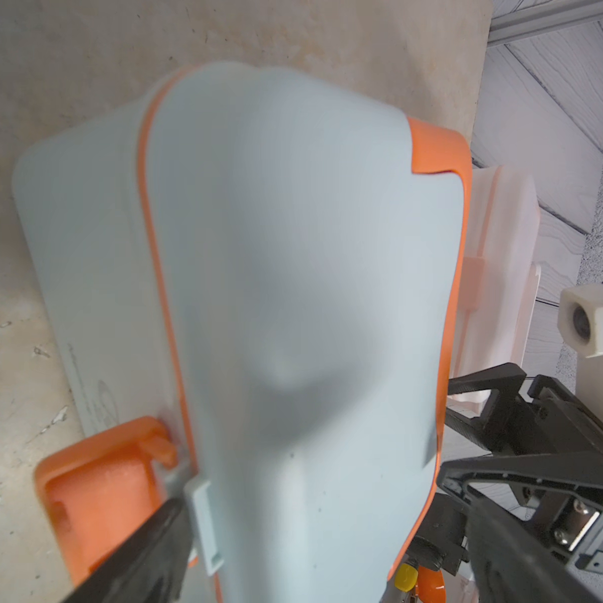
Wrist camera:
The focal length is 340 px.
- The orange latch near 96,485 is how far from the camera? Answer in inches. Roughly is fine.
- about 4 inches
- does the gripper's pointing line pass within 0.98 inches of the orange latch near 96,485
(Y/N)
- N
